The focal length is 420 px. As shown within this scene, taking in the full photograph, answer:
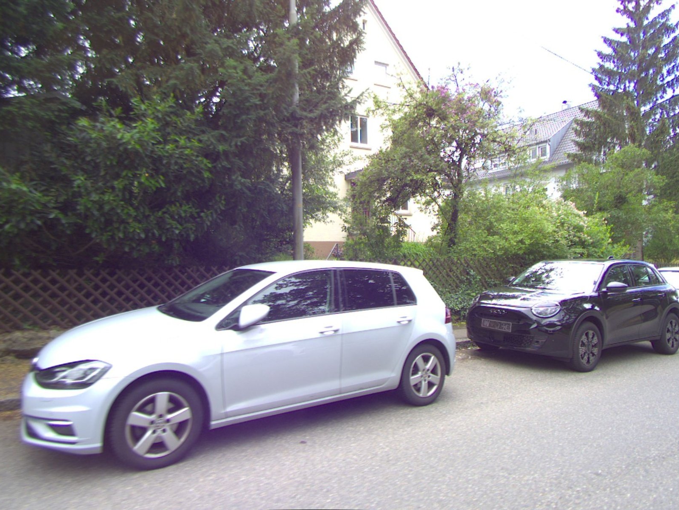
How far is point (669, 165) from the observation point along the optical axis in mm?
23334

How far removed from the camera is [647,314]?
23.1 feet

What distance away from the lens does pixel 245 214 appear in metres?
7.03

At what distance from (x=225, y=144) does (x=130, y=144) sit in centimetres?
126

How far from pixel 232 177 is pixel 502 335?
447cm

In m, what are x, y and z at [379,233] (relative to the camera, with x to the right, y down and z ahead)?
(1.17, -0.60, 12.56)

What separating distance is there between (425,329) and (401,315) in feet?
1.14

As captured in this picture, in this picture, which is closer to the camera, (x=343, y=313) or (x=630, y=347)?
(x=343, y=313)

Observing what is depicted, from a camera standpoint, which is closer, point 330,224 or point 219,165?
point 219,165

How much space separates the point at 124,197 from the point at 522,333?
5641 mm

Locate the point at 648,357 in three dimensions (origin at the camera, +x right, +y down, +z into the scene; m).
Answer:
(4.81, 1.54, 6.76)

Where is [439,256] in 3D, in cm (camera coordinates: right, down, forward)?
(259, 5, 1103)

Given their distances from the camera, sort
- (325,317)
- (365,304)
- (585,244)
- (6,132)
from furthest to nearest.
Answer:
(585,244)
(6,132)
(365,304)
(325,317)

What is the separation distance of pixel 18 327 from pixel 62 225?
141cm

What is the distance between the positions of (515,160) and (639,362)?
651 centimetres

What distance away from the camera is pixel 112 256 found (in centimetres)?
619

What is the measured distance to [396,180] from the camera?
34.5 ft

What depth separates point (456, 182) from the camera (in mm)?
11279

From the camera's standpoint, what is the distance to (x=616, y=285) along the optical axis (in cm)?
632

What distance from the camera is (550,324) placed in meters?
5.89

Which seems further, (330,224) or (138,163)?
(330,224)

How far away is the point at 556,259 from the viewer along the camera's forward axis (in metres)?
11.6

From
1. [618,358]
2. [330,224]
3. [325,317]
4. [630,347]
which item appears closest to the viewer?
[325,317]
